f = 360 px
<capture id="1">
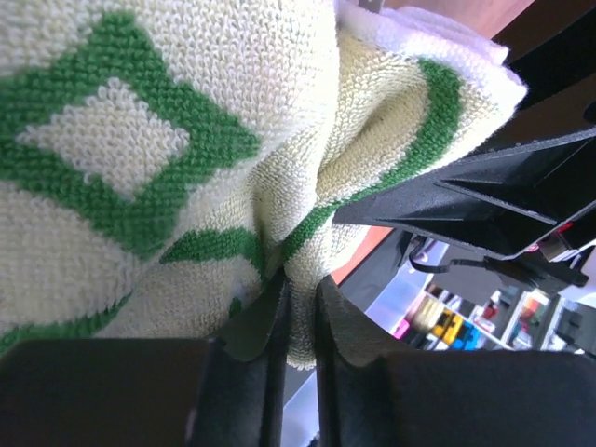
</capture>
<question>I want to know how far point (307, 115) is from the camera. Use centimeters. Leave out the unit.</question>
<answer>8.4</answer>
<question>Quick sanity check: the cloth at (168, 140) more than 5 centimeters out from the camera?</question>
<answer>yep</answer>
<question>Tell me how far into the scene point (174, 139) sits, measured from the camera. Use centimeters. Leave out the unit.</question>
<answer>7.4</answer>
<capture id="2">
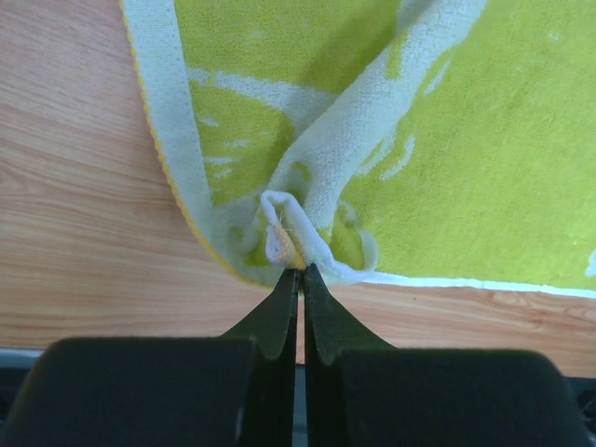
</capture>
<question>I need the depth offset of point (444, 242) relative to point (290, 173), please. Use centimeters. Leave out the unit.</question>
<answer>5.8</answer>
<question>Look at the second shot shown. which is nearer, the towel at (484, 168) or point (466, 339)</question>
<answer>towel at (484, 168)</answer>
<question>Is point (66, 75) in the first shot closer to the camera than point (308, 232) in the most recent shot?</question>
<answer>yep</answer>
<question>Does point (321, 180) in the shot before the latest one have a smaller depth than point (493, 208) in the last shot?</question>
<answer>yep</answer>
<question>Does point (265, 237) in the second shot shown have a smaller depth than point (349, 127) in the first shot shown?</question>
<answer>nope</answer>
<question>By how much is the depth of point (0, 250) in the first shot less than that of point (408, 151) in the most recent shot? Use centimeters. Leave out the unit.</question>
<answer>9.5</answer>
